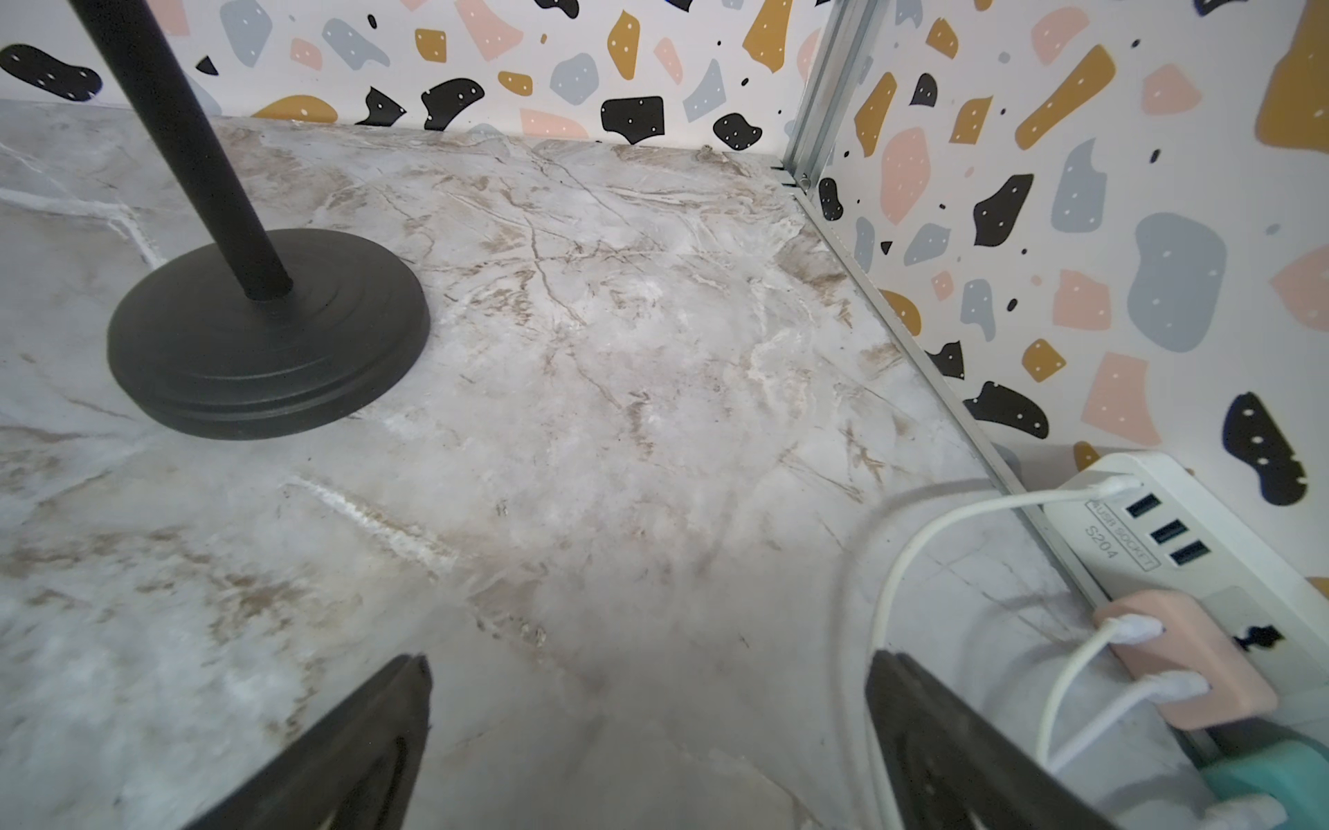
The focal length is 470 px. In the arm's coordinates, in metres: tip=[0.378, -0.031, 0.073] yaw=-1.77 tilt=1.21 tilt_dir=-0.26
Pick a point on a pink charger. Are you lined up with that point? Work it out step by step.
Pink charger: pixel (1192, 647)
Where the gripper would land if lowered straight down: (628, 737)
Error right in the image ~ 0.197 m
Error up in the image ~ 0.028 m
Image right, in the arm's axes = (cos(yaw), sin(yaw)) = (cos(-1.77), sin(-1.77)) = (-0.198, -0.980)
Image up, in the arm's axes = (-sin(yaw), cos(yaw)) = (0.980, -0.198)
Move = error right * image right + error up * image up = 0.197 * (-0.198, -0.980) + 0.028 * (0.980, -0.198) = (-0.012, -0.199) m
Goal = tip + move = (0.378, -0.031) + (-0.012, -0.199) = (0.366, -0.230) m
Length of the move = sqrt((-0.012)**2 + (-0.199)**2) = 0.199 m
Lined up (within 0.02 m)? 0.199 >= 0.02, so no
